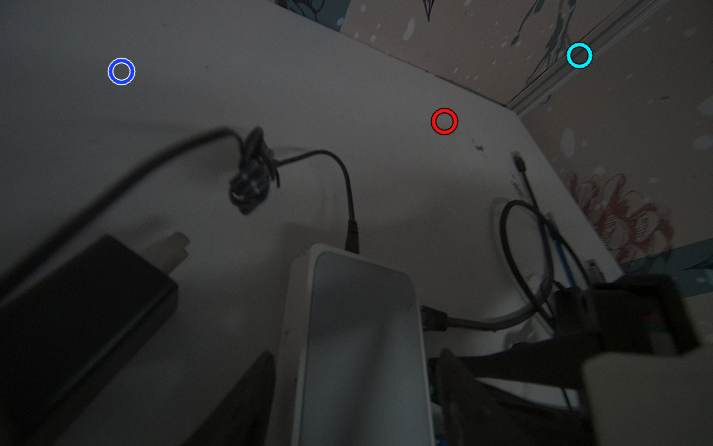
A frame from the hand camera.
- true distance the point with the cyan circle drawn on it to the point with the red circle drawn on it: 0.497 meters.
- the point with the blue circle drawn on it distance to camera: 0.135 meters.
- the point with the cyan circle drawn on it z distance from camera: 0.572 meters.
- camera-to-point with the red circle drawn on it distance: 0.354 meters.
